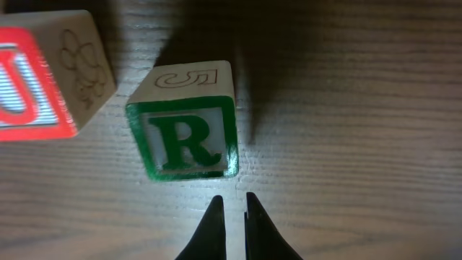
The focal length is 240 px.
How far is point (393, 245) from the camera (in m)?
0.153
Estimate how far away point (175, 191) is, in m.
0.122
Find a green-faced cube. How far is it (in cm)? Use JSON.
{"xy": [180, 105], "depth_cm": 6.1}
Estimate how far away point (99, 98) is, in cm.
7.9
